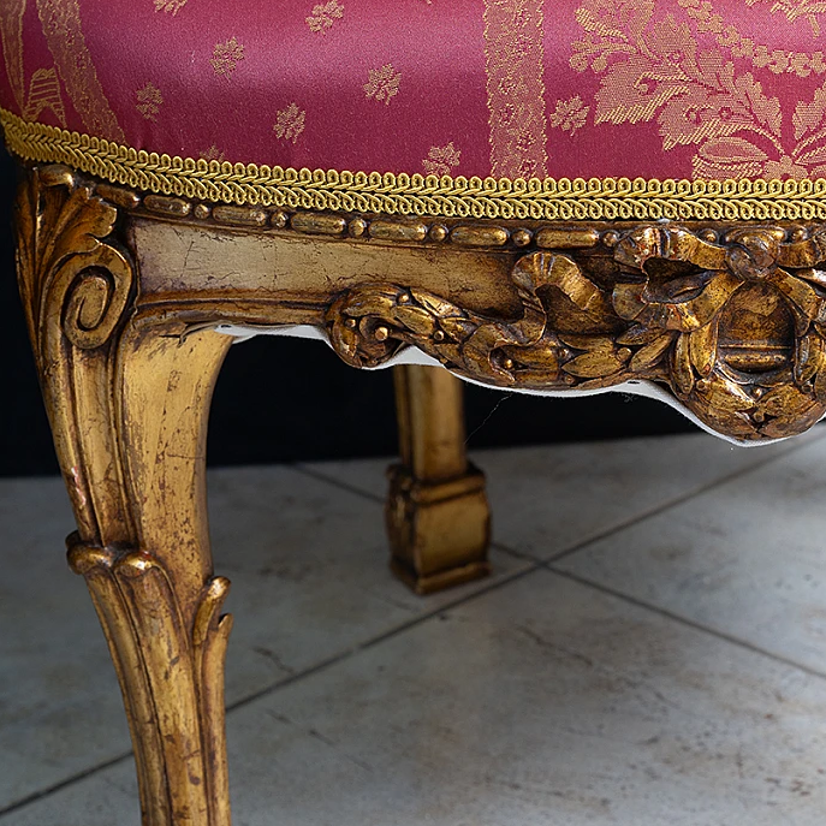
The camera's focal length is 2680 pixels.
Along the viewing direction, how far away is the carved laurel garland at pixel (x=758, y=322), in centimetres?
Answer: 102.8 centimetres
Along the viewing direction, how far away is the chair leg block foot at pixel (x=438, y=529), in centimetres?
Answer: 152.8 centimetres
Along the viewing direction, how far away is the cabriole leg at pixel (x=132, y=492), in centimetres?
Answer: 107.5 centimetres
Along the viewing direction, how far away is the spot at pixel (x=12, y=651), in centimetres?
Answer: 148.0 centimetres
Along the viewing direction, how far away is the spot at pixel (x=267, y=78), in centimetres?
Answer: 100.1 centimetres
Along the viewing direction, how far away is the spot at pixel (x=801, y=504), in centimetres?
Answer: 166.2 centimetres
